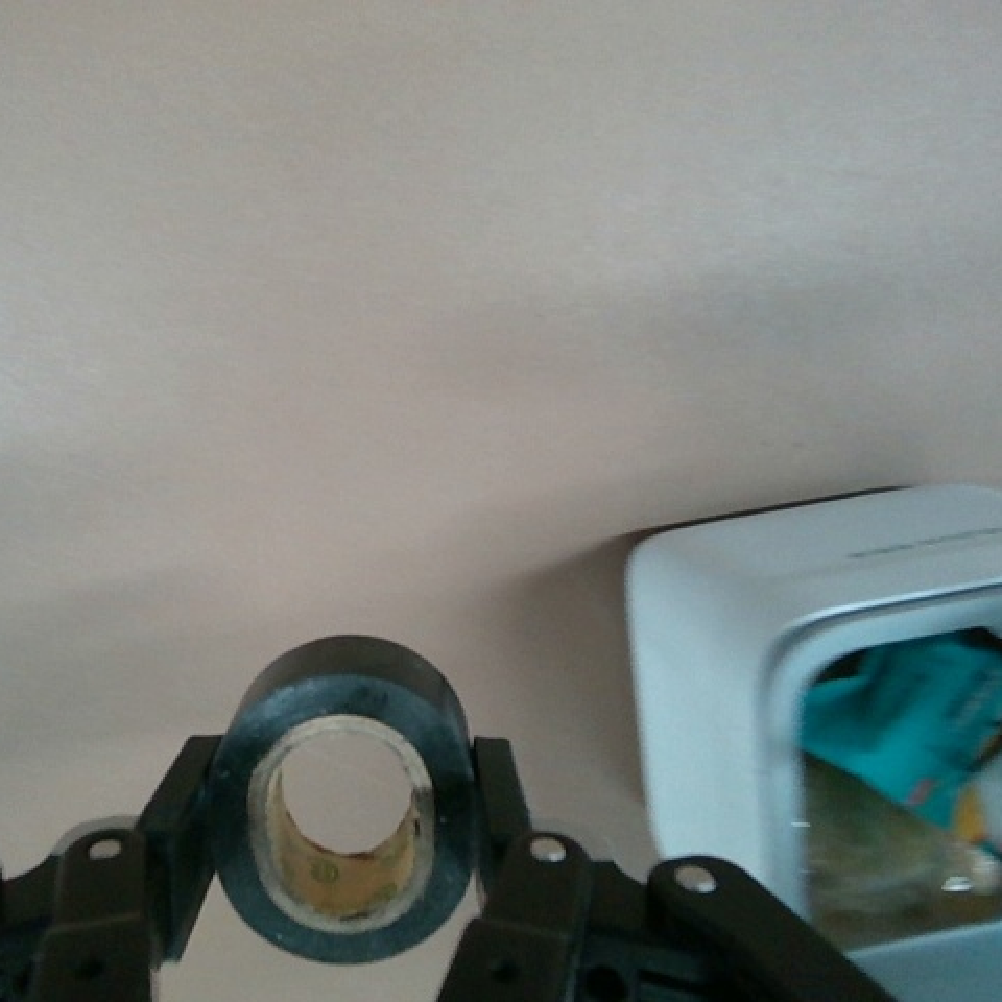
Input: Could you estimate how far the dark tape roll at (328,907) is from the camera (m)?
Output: Around 0.148 m.
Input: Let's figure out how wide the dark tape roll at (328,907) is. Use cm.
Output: Around 4.7 cm.
